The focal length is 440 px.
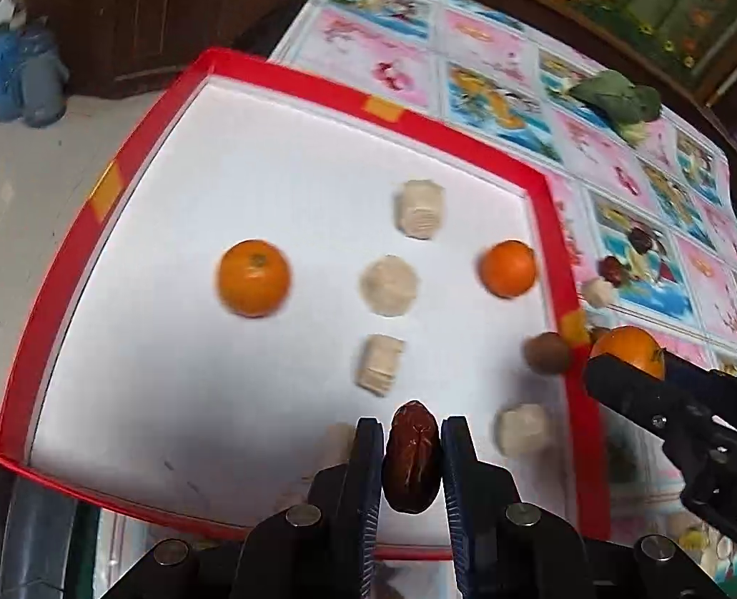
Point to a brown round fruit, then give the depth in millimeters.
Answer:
(545,353), 234 millimeters

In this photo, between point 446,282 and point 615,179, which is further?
point 615,179

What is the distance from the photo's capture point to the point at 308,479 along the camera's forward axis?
168 millimetres

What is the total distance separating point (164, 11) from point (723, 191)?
157.5cm

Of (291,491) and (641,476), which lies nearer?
(291,491)

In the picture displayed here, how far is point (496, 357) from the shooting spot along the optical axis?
233mm

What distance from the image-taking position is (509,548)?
0.063 meters

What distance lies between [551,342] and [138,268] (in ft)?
0.724

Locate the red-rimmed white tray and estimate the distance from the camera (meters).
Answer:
(290, 76), 0.268 meters

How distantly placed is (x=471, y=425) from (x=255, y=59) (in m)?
0.261

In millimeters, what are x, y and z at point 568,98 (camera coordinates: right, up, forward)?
(265, 277, 509)

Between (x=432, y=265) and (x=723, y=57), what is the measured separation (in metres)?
1.798

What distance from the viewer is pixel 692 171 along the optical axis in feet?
1.925

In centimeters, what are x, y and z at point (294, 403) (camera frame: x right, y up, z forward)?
(-3.2, -4.4, 18.3)

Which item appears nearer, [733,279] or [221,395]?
[221,395]

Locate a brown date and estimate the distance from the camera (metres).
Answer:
(412, 467), 0.093 metres

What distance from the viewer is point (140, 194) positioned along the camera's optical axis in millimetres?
206

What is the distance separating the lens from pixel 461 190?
29.6 centimetres

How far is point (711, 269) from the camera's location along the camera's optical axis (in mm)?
426

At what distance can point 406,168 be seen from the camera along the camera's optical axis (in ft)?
0.942
